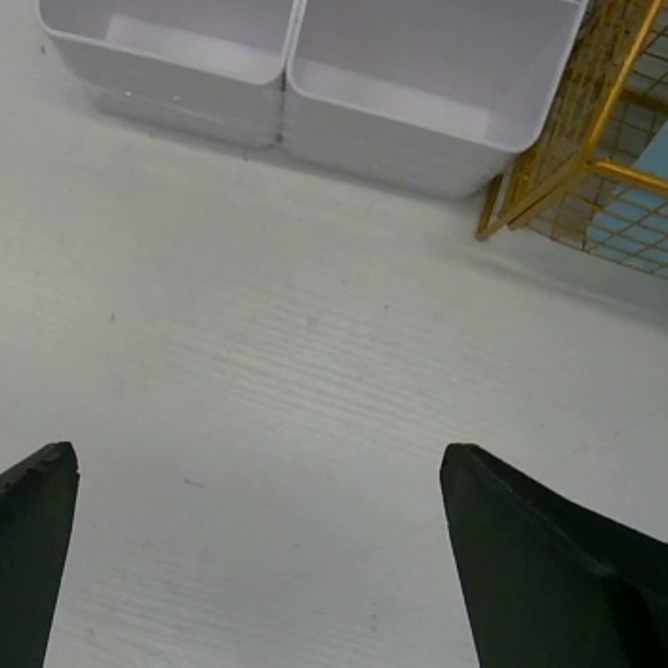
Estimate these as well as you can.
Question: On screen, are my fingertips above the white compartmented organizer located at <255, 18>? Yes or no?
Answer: No.

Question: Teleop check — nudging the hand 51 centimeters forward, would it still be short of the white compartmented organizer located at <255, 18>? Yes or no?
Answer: No.

